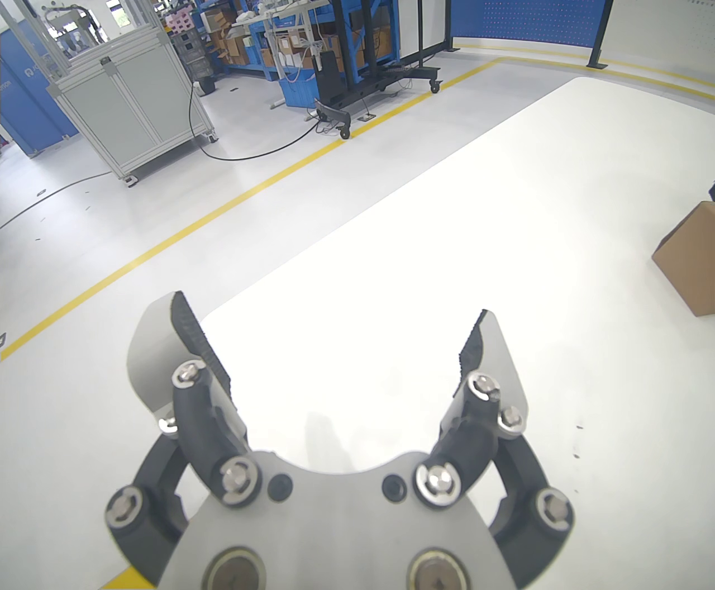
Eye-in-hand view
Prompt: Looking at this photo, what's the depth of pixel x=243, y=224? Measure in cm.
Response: Approximately 151.9 centimeters

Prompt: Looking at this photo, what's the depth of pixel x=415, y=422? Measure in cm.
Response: Approximately 22.6 centimeters

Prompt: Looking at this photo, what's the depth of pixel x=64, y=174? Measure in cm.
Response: Approximately 290.2 centimeters

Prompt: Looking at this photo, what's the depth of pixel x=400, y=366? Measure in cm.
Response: Approximately 25.7 centimeters

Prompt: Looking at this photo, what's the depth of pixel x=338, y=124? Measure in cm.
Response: Approximately 200.6 centimeters

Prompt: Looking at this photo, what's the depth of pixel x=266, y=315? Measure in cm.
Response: Approximately 31.6 centimeters

